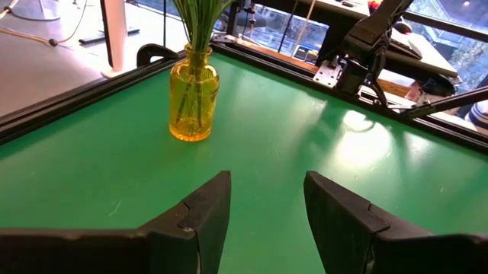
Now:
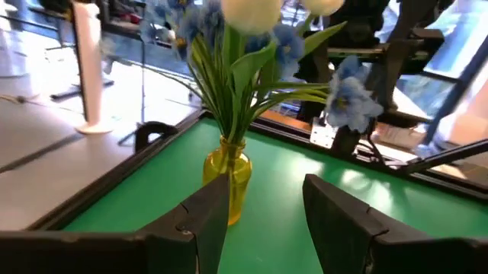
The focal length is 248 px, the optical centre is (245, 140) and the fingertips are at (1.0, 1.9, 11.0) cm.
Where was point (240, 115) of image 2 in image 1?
[207, 17]
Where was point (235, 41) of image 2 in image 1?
out of view
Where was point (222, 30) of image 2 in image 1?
out of view
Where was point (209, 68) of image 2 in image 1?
out of view
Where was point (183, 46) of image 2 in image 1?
out of view
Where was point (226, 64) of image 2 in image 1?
out of view
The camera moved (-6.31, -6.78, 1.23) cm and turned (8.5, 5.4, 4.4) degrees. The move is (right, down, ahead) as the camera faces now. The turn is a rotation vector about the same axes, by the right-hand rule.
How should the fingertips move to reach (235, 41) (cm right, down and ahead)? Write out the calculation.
Match in image 1: out of view, so can't triangulate
Estimated depth: about 19.9 cm
Right of the camera = (x - centre x) * depth / focal length = (235 - 245) * 19.9 / 248 = -0.8 cm
Down from the camera = (y - centre y) * depth / focal length = (41 - 140) * 19.9 / 248 = -7.9 cm
Offset = (right, down, depth) - fingertips = (-0.8, -7.9, 19.9) - (1.0, 1.9, 11.0) = (-1.8, -9.8, 8.9) cm
Would closing now pinch that exact spot? no
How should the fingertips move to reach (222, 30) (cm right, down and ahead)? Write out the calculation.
Match in image 1: out of view, so can't triangulate
Estimated depth: about 20.1 cm
Right of the camera = (x - centre x) * depth / focal length = (222 - 245) * 20.1 / 248 = -1.9 cm
Down from the camera = (y - centre y) * depth / focal length = (30 - 140) * 20.1 / 248 = -8.9 cm
Offset = (right, down, depth) - fingertips = (-1.9, -8.9, 20.1) - (1.0, 1.9, 11.0) = (-2.9, -10.8, 9.1) cm
Would closing now pinch that exact spot? no
